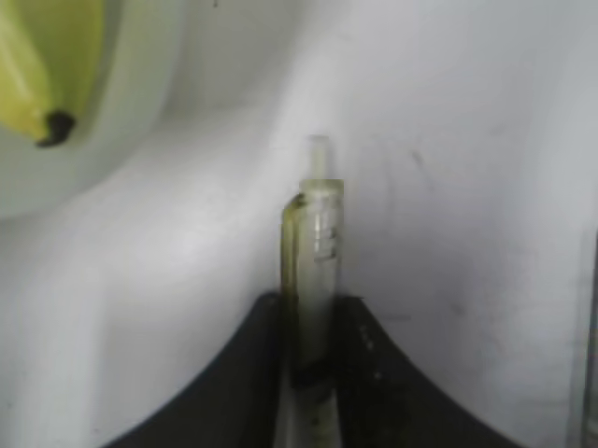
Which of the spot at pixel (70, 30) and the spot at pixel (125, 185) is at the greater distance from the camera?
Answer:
The spot at pixel (125, 185).
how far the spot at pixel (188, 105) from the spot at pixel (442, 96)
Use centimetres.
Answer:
They're about 6.3 centimeters apart.
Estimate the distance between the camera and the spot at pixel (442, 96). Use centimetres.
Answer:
I'd estimate 11.4 centimeters.
